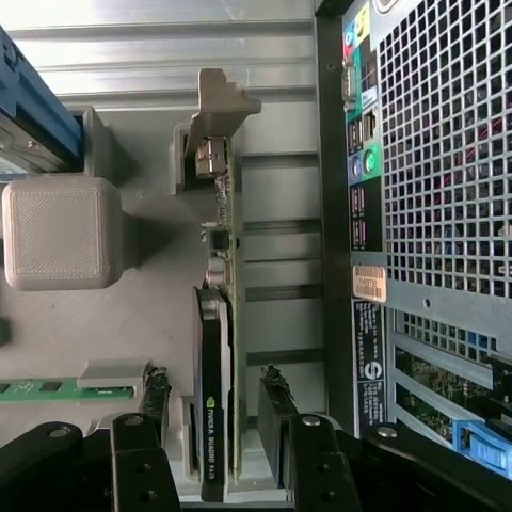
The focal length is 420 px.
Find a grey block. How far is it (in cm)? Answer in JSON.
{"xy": [62, 234], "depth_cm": 10.6}
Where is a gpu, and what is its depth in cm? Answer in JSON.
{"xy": [216, 320], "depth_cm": 17.3}
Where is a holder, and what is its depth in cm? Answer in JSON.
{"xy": [114, 374], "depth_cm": 23.1}
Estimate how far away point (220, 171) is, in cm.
16.8
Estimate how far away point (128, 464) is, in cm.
8.6
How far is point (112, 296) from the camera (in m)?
0.247
